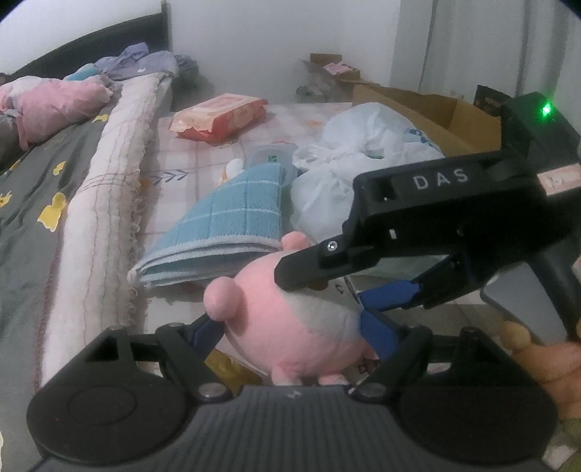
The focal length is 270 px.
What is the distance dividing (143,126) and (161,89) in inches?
23.65

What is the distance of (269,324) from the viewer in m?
0.138

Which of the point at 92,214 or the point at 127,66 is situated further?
the point at 127,66

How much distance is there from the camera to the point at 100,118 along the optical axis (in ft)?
1.640

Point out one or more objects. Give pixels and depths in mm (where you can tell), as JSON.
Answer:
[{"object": "white plastic bag", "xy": [348, 159], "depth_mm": 219}, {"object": "grey cover", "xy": [36, 188]}, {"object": "cardboard box", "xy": [435, 116], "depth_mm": 472}, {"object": "folded blue towel", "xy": [225, 221], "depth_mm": 205}]

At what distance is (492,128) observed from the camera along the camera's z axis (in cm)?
40.1

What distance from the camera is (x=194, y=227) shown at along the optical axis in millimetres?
206

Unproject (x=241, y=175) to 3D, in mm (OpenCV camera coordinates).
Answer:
(-47, -65, 240)

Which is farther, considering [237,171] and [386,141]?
[237,171]

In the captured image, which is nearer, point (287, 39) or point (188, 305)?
point (188, 305)

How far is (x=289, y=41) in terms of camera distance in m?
1.549

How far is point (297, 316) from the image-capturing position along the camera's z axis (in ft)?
0.453

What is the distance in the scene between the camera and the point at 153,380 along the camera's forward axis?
0.189 feet

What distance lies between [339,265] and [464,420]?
0.304ft

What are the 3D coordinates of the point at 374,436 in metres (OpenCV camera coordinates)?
(0.016, 0.038, 0.043)

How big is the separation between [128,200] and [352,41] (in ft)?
6.743

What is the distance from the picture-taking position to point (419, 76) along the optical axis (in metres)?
1.429

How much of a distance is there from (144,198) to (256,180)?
0.190 metres
